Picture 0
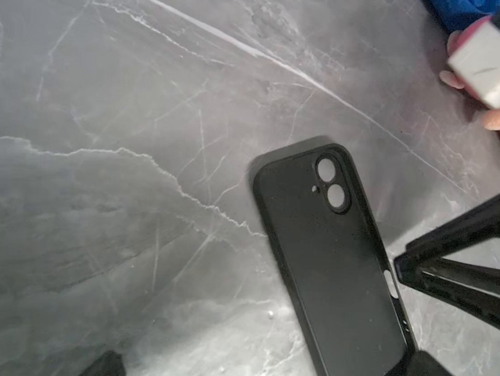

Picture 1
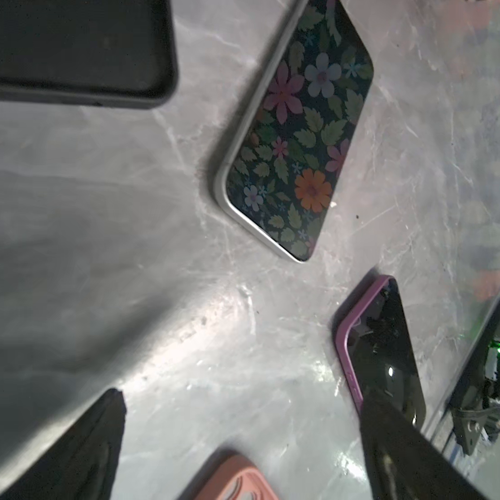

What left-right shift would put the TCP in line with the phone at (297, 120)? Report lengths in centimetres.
right: 3.0 centimetres
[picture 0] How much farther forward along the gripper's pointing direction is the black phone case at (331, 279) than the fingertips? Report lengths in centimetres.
8.8 centimetres
